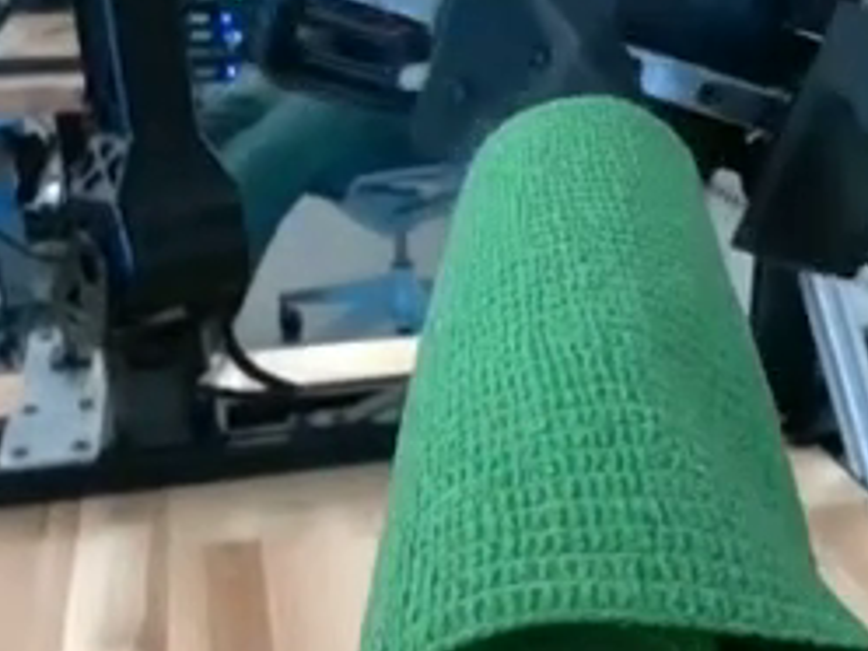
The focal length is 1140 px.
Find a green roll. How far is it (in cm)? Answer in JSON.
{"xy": [593, 544], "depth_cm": 8.6}
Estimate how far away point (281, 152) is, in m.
2.150
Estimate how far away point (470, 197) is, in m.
0.154
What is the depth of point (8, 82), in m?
1.830
